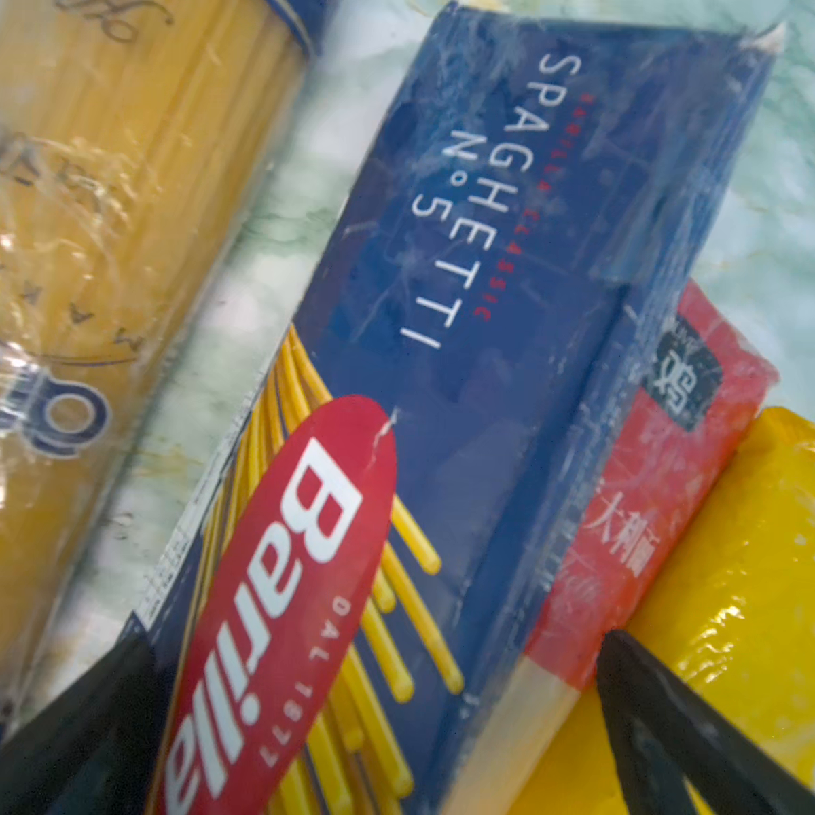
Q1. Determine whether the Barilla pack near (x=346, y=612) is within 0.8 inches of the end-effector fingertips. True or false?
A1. false

